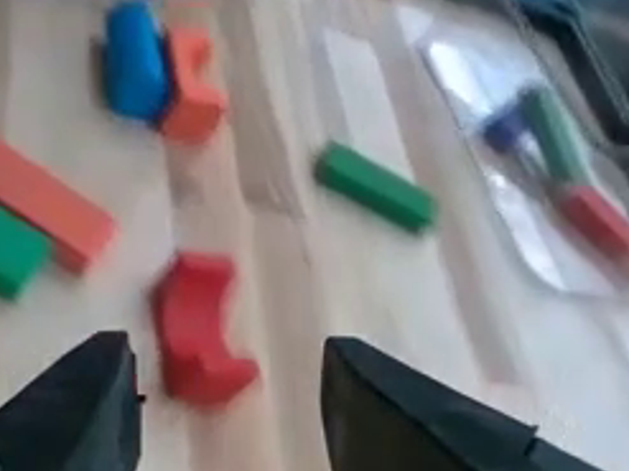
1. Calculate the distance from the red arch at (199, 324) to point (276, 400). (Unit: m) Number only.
0.050
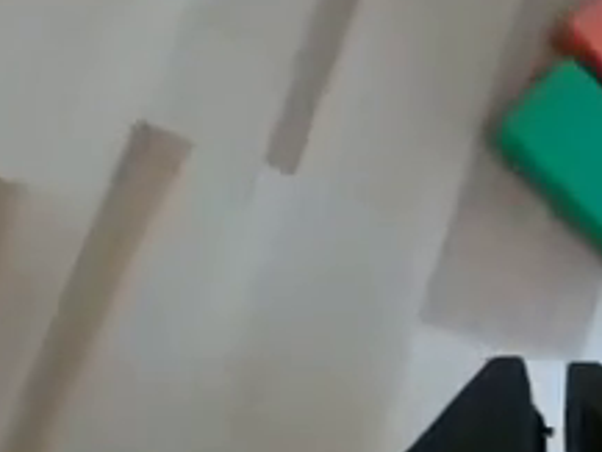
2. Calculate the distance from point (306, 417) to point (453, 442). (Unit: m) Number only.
0.155
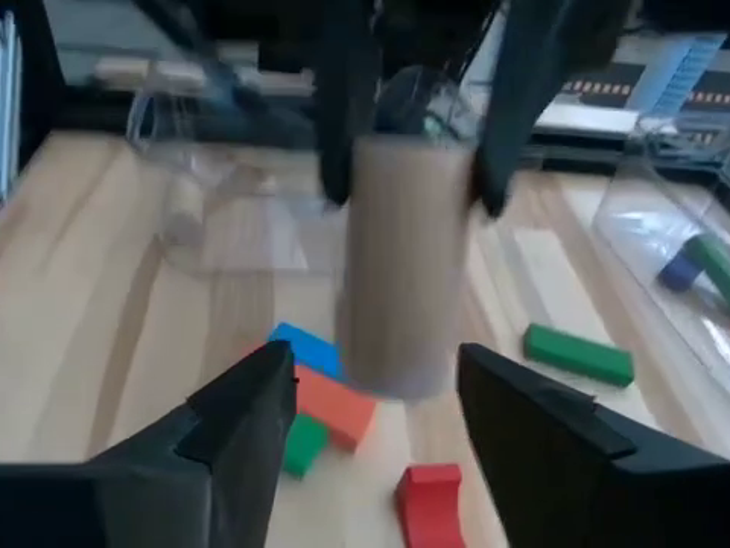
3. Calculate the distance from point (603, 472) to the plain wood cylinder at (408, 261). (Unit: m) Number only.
0.063
